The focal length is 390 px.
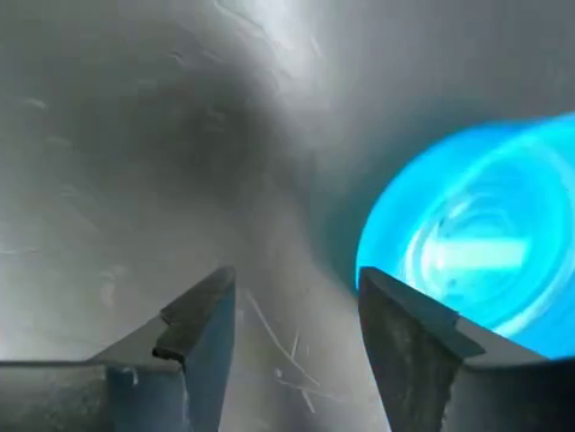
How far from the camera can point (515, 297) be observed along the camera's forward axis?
0.494 feet

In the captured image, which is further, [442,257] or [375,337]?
[442,257]

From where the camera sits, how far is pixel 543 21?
12.6 cm

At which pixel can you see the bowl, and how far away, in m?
(492,228), 0.141 m

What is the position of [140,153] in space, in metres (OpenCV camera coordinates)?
(-0.045, -0.019, 0.116)

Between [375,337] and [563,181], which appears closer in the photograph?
[375,337]

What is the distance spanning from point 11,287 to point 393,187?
0.132 meters

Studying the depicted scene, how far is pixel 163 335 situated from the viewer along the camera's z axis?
0.216 ft

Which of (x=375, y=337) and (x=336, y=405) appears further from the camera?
(x=336, y=405)

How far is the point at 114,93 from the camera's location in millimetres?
110

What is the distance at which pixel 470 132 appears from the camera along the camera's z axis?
0.133 meters

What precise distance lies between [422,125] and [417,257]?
44 millimetres

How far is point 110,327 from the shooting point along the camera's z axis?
0.129 metres

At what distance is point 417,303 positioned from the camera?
8.2 centimetres

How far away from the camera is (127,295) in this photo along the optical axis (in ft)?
0.418

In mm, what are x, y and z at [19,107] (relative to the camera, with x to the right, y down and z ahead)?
(-77, -31, 106)

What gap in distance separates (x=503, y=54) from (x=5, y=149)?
6.12 inches

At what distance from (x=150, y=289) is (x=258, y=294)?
37mm
